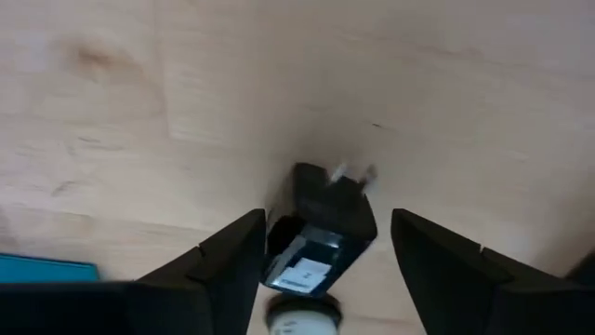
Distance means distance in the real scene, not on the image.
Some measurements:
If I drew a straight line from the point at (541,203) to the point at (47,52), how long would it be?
Around 192 mm.

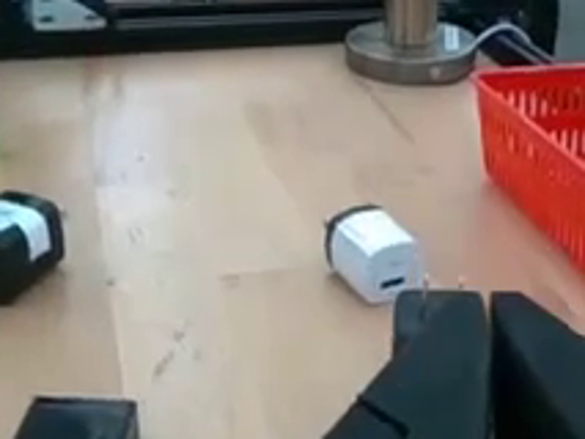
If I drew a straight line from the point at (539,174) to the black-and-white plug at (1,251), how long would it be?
Around 242 mm.

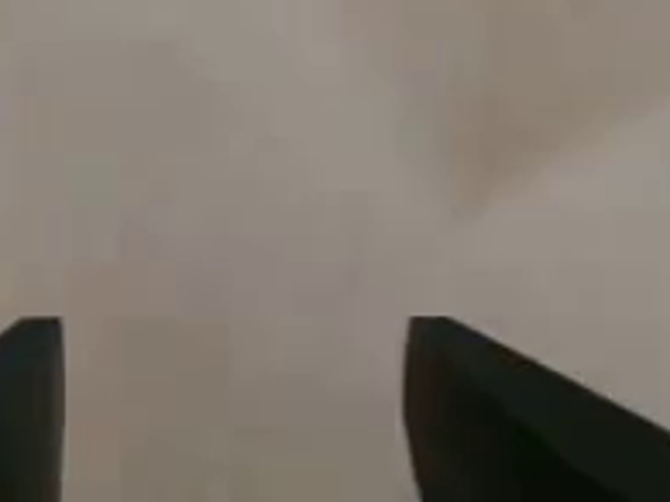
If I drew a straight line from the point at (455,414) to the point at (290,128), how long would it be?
Around 96 mm.

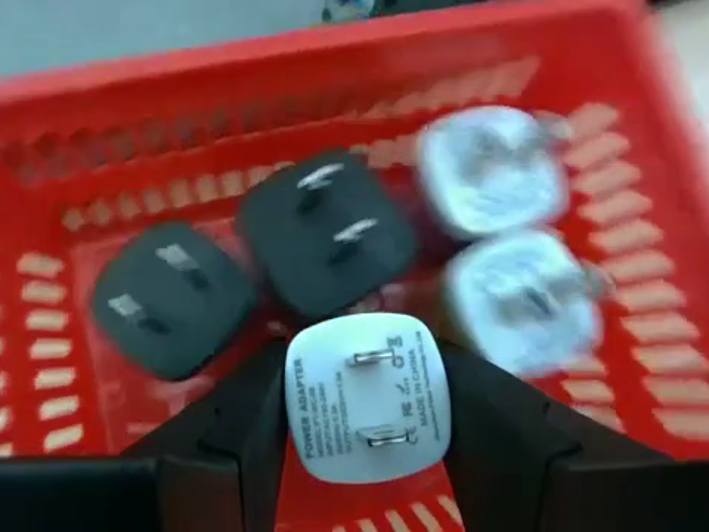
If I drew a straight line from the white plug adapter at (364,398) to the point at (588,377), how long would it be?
Around 67 mm.

